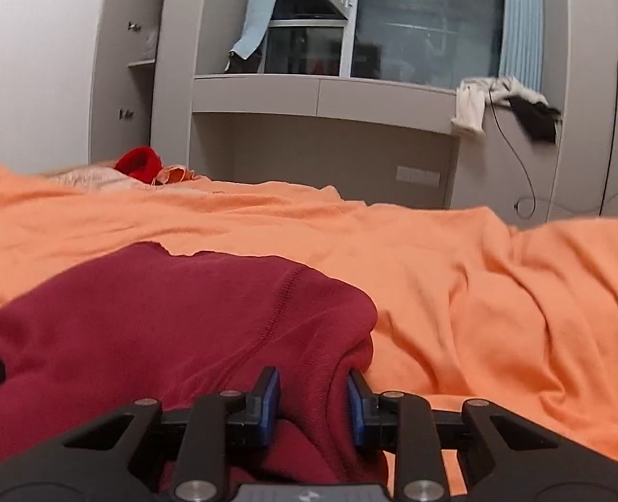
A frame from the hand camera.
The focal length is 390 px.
Q1. Given 0.4 m, is the garment seen at x=175, y=318 nearer the camera than that? (Y/N)
A1. Y

Q2. Which of pixel x=272, y=326 and pixel x=510, y=54 is at the greater distance from the camera?
A2. Pixel x=510, y=54

Q3. Range to pixel x=189, y=304, in m?
A3. 0.21 m

Q4. what is distance of pixel x=172, y=87 to the camera
Give it in m.
A4. 1.97 m

Q5. I need the depth offset of pixel x=301, y=169 relative to pixel x=536, y=124, please. Give it in m.
A5. 0.93 m

Q6. How far away does pixel x=321, y=173 sit from the point where this was shot, in m?
A6. 2.37 m

